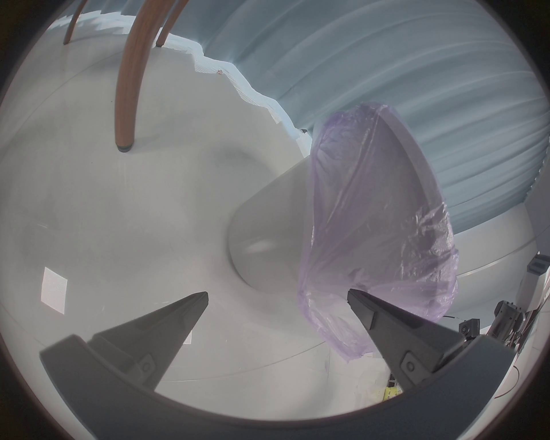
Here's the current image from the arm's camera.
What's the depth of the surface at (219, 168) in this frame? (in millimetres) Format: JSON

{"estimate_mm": 257}

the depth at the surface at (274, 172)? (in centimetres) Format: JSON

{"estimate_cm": 38.0}

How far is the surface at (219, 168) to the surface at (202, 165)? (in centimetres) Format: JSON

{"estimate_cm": 3.3}

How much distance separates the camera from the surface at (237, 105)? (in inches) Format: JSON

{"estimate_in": 13.9}

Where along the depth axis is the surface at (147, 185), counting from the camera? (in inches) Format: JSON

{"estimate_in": 6.2}

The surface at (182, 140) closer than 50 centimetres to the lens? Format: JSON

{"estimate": true}

